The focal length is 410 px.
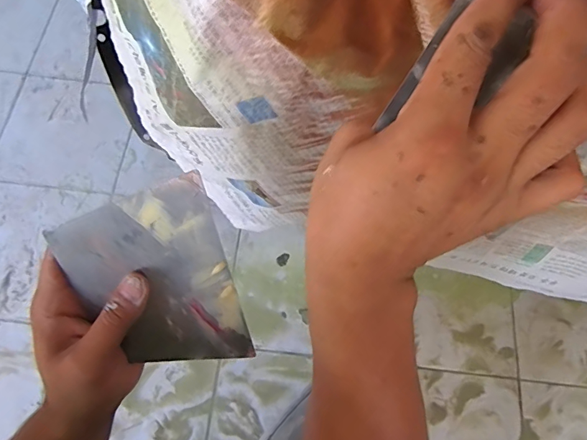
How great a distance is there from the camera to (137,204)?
0.237 meters

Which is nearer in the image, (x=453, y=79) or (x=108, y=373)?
(x=453, y=79)

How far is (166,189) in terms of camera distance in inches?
9.27

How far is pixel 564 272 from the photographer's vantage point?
0.492 m

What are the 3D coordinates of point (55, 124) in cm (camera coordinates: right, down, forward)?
(-58.5, -23.4, 101.6)

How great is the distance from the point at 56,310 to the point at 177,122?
0.543 ft

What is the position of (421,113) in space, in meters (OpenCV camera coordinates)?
(0.049, -0.041, 0.160)

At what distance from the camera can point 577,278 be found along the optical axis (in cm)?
49.3

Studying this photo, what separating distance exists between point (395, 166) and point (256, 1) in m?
0.124

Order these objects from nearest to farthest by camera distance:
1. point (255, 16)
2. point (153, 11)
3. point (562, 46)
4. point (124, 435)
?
point (562, 46), point (255, 16), point (153, 11), point (124, 435)

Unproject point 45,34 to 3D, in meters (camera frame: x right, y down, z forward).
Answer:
(-0.648, -0.485, 1.083)

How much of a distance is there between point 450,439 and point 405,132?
32.12 inches

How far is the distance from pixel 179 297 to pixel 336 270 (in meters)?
0.124

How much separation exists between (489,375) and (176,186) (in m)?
0.824

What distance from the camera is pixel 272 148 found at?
0.325 metres

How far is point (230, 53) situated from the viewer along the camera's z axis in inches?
9.83

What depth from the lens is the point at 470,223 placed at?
0.607 feet

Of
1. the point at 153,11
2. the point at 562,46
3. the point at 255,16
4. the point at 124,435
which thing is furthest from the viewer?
the point at 124,435

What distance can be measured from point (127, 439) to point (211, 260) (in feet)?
2.267

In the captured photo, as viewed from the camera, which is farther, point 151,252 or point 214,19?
point 151,252

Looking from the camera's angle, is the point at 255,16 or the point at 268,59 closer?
the point at 255,16

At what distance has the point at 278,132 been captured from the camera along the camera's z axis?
0.310m

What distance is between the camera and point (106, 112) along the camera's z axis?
1.065m
